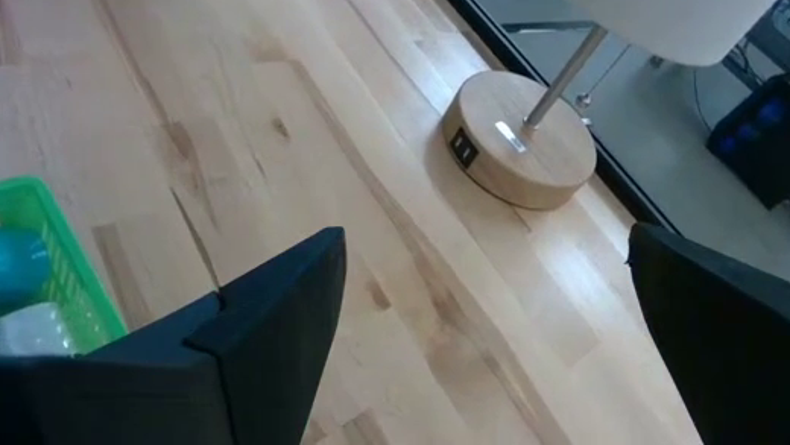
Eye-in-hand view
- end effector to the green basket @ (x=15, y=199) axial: 9 cm
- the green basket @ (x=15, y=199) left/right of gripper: left
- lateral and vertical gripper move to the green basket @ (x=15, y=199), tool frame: 20 cm left; 3 cm down
